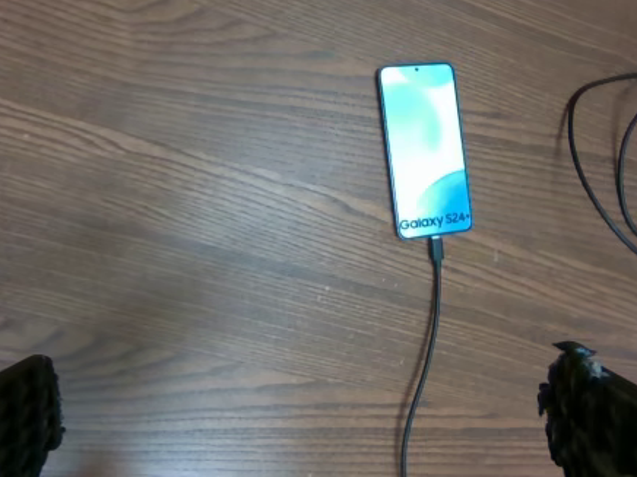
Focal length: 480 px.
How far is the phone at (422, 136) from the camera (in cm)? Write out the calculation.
Physical size ~ 15.6 cm
Edges: (414, 64), (435, 235)
Size in pixels = sqrt((435 - 414)**2 + (235 - 64)**2) = 172 px
Distance from the camera = focal length * physical size / size in pixels = 480 * 15.6 / 172 = 43.5 cm
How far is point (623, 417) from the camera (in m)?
0.08
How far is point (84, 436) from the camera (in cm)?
37.1
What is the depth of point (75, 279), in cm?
37.1
